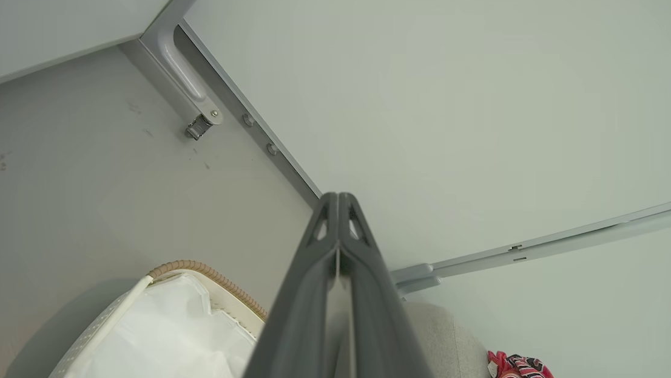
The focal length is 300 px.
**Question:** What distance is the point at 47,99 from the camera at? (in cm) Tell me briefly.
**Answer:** The camera is separated from the point at 47,99 by 42.9 cm.

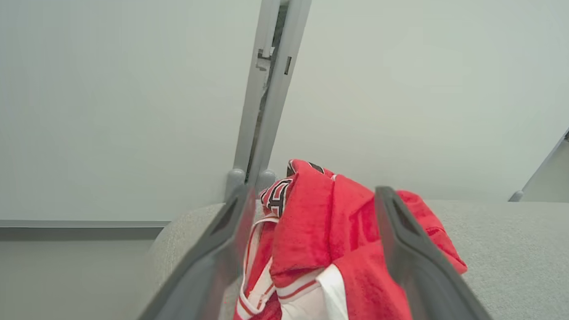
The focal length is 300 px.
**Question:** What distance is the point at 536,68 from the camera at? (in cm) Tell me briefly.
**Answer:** The camera is separated from the point at 536,68 by 74.0 cm.

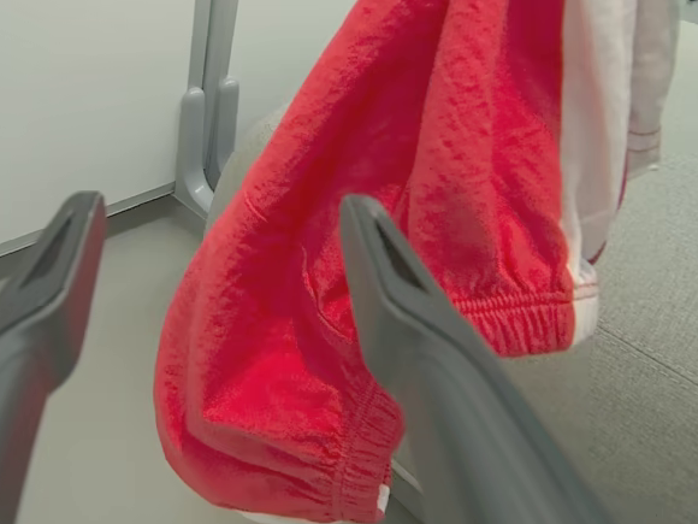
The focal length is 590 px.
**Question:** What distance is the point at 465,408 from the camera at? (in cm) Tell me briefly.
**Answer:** The camera is separated from the point at 465,408 by 7.4 cm.

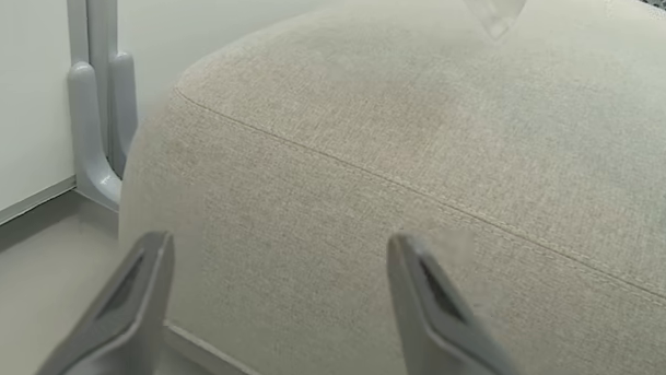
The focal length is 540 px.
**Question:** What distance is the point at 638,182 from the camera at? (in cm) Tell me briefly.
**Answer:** The camera is separated from the point at 638,182 by 39.6 cm.

